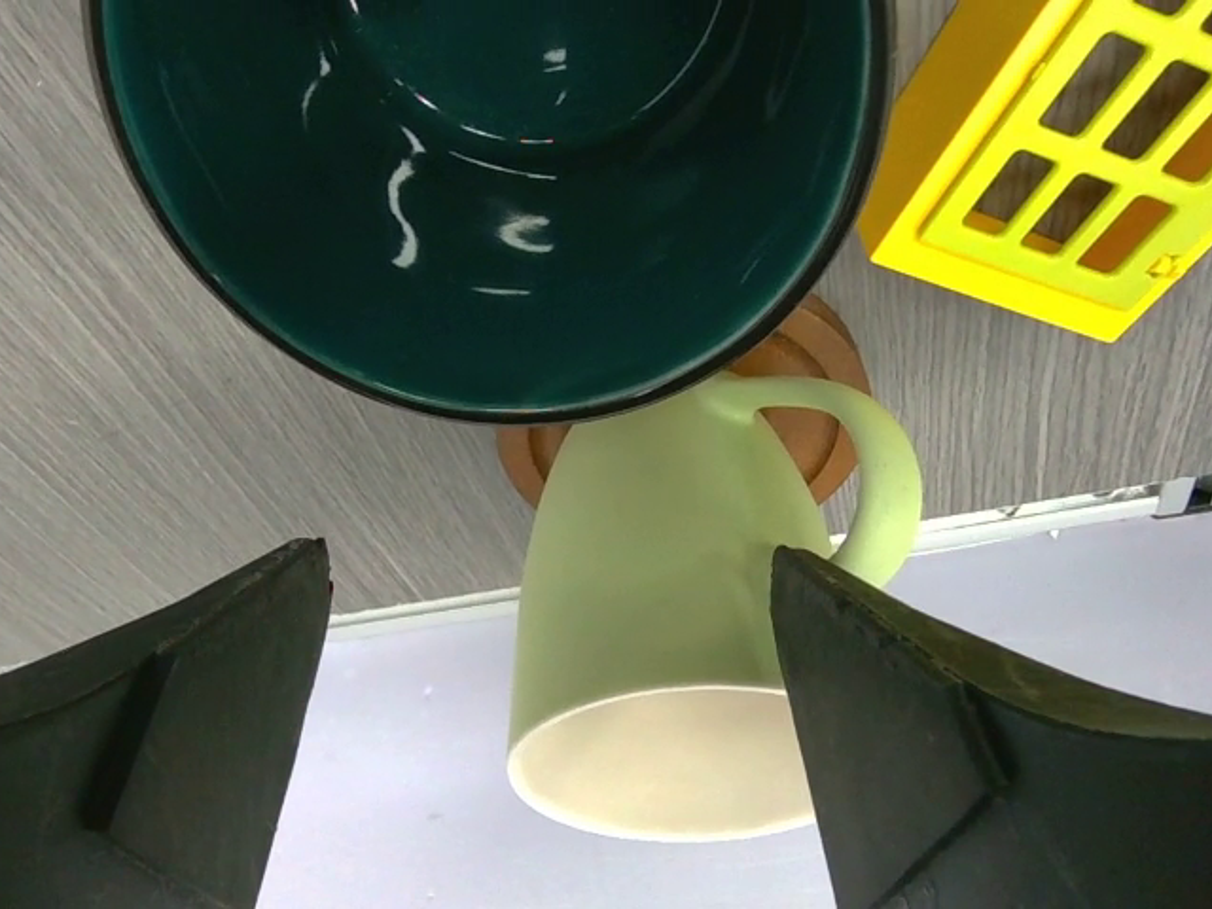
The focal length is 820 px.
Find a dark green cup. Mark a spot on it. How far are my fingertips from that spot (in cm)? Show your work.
Where the fingertips would meet: pixel (548, 558), depth ≈ 14.9 cm
Dark green cup: pixel (559, 118), depth ≈ 17.0 cm
Forward = object depth - fingertip depth = 17.0 - 14.9 = 2.1 cm
Right of the fingertips ≈ 0.2 cm
Down from the fingertips ≈ -8.9 cm
Total distance = √(forward² + right² + down²) = √(2.1² + 0.2² + (-8.9)²) = 9.1 cm
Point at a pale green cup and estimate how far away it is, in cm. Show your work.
Pixel: (654, 756)
Opposite edges: (647, 838), (762, 377)
Apparent size = √((762 - 647)² + (838 - 377)²) = 475 px
Physical size ≈ 11.5 cm
Distance from the camera = focal length · physical size / apparent size = 820 · 11.5 / 475 = 19.9 cm
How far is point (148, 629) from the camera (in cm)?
10.0
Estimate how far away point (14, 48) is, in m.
0.177
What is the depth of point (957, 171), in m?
0.158
